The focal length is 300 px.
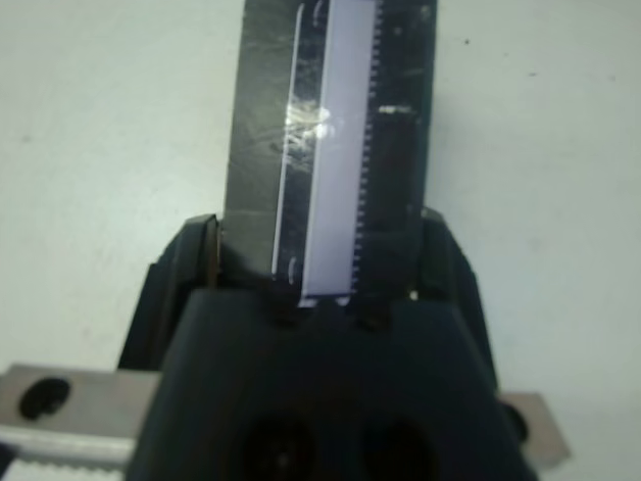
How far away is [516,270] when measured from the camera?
0.415 feet

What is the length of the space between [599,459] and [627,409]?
21mm

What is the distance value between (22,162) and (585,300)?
0.810 ft

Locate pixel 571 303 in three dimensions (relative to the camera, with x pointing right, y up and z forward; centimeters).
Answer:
(9.9, -2.5, 12.3)

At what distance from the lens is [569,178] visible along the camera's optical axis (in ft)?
0.438

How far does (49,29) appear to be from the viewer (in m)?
0.145

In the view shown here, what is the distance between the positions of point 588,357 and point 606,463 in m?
0.037

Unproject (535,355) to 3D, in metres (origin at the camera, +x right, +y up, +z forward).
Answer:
(0.082, -0.044, 0.118)

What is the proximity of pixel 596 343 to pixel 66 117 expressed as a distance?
24.4 centimetres

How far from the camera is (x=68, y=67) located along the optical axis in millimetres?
139

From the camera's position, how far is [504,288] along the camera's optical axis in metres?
0.125

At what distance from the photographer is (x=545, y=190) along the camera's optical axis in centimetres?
13.3

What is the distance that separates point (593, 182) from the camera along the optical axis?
0.133m

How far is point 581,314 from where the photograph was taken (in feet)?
0.400

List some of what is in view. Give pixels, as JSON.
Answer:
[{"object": "lid", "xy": [332, 138]}]
